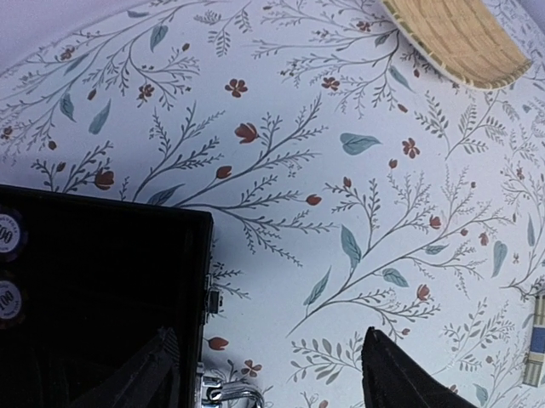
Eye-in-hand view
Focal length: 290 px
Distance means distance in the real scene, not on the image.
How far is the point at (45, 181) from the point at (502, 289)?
0.384 m.
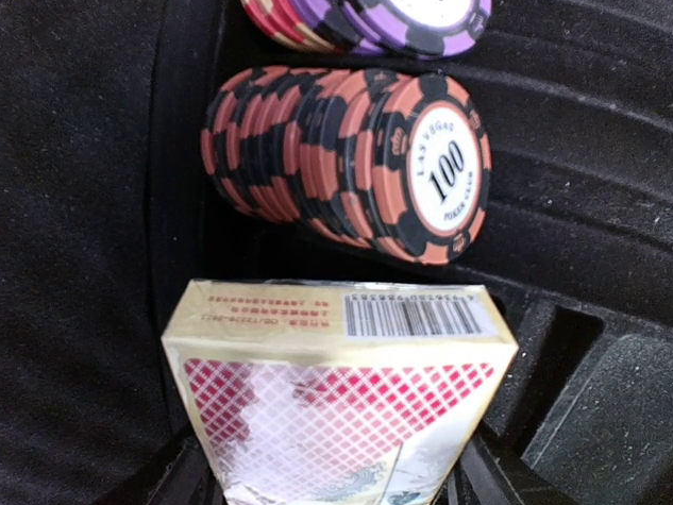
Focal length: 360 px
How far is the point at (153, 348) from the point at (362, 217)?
0.092 m.
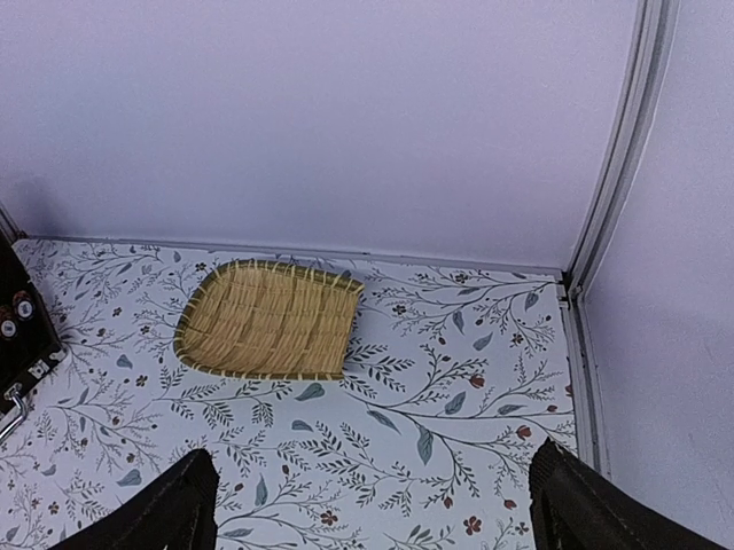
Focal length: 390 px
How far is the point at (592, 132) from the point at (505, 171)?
0.113 m.
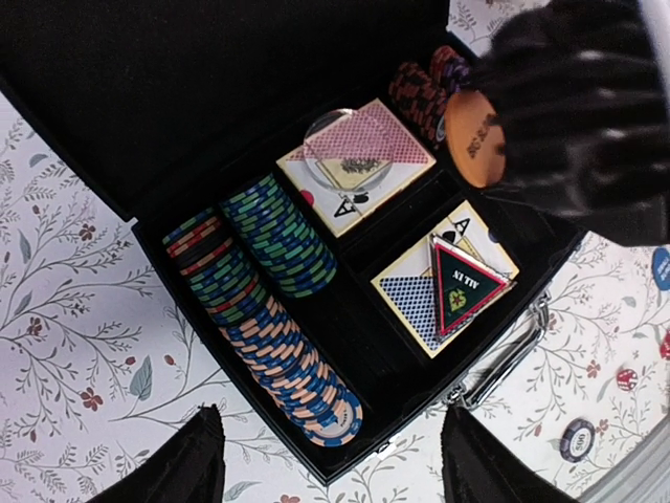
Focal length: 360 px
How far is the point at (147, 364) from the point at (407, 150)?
0.236 m.
